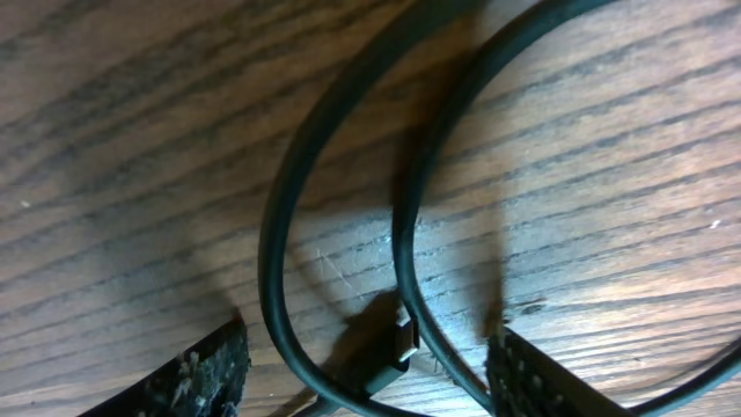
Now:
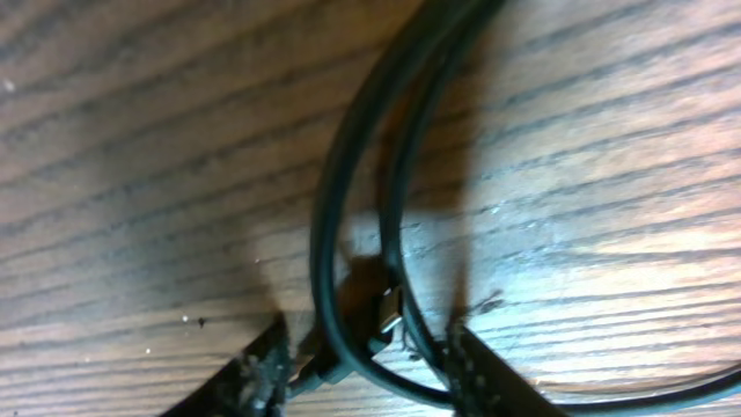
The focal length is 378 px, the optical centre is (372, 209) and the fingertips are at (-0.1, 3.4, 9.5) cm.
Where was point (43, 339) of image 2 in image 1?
[52, 398]
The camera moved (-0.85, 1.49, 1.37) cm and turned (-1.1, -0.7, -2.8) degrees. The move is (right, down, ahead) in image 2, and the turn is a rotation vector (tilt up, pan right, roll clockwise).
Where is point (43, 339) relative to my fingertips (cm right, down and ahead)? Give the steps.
Match in image 1: (52, 398)
Lens distortion: small
With the camera's turn undone = (52, 398) rotated by (1.1, 0.7, 2.8) degrees = (54, 372)
Parallax in y = 372 - 339 = 33 px
Pixels from centre = 372 - 209 = 163 px
Depth = (focal length * move down - pixels from centre * move ahead) / parallax = (378 * 1.49 - 163 * 1.37) / 33 = (563.22 - 223.31) / 33 = 339.91 / 33 = 10.3 cm
Right of the camera = (x - centre x) * depth / focal length = (43 - 372) * 10.3 / 378 = -9.0 cm
Down from the camera = (y - centre y) * depth / focal length = (339 - 209) * 10.3 / 378 = 3.5 cm
From the fingertips = (right, down, depth) - fingertips = (-9.0, 3.5, 10.3) - (-0.1, 3.4, 9.5) = (-8.9, 0.1, 0.8) cm
Is that point where the fingertips would close? no
